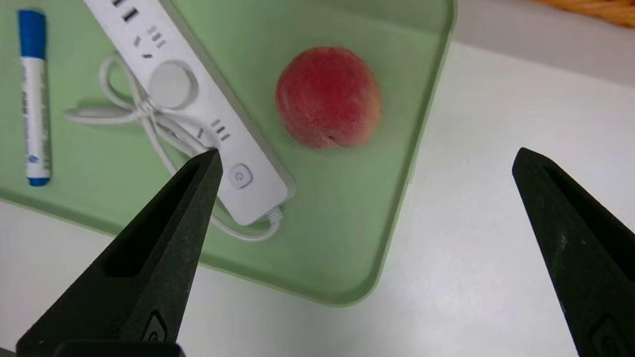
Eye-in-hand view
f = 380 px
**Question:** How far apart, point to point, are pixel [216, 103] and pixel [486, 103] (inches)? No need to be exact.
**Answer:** Pixel [216, 103] and pixel [486, 103] are 8in apart.

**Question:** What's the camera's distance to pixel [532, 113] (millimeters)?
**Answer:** The z-distance from the camera to pixel [532, 113] is 283mm.

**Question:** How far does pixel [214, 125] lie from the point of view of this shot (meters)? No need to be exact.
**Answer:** Pixel [214, 125] appears at a camera distance of 0.29m.

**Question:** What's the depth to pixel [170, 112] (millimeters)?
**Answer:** The camera sees pixel [170, 112] at a depth of 288mm.

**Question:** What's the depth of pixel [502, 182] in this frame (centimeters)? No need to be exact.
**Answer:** The range from the camera to pixel [502, 182] is 29cm.

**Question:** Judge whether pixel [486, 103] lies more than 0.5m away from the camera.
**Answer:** no

